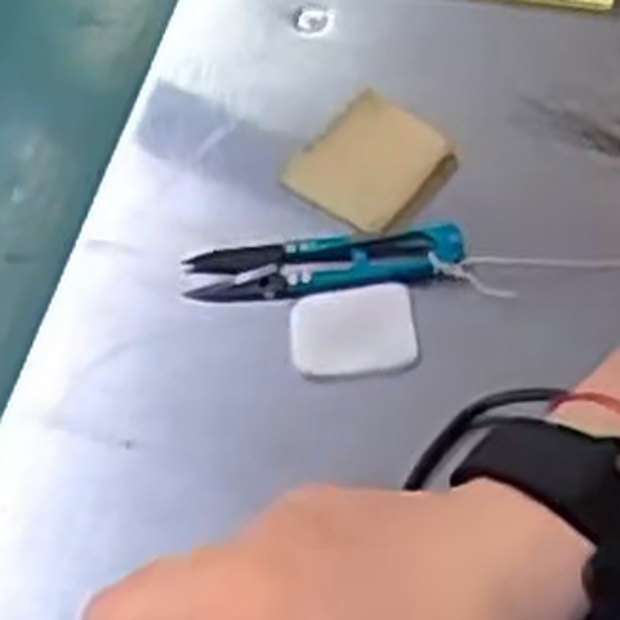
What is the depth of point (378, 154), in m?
0.574
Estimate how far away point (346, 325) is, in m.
0.533
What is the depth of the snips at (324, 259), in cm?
54.9
